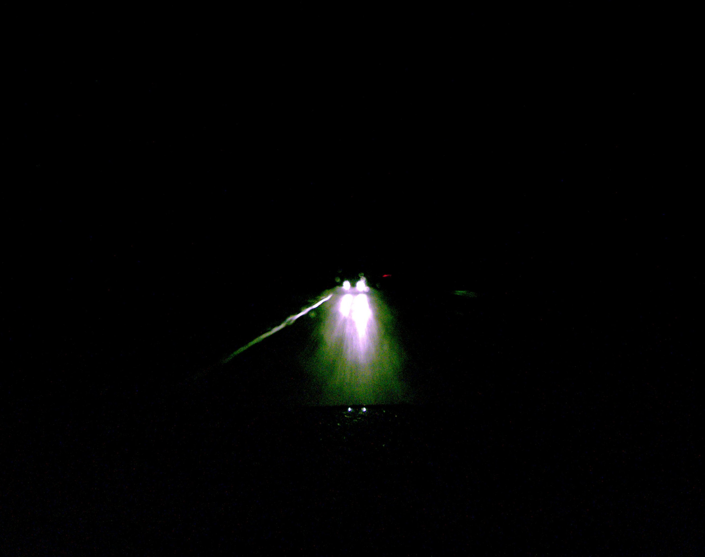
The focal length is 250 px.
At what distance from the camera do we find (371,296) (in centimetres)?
2216

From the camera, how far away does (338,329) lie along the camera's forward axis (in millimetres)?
8367

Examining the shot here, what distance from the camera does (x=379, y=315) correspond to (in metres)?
11.0

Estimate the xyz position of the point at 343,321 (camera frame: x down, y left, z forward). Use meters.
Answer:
(1.60, 0.41, 10.00)

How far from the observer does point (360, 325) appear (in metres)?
8.87

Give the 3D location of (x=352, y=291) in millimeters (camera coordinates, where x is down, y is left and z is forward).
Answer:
(1248, 233, 30483)

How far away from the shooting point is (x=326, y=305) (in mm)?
16009

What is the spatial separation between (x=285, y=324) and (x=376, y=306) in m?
6.47

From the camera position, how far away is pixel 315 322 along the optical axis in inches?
387

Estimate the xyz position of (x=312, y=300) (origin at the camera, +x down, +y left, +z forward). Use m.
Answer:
(1.33, 2.88, 17.22)

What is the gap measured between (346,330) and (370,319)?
7.61 feet

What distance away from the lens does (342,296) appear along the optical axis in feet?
75.1

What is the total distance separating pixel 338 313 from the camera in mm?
11836

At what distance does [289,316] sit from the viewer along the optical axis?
10476mm
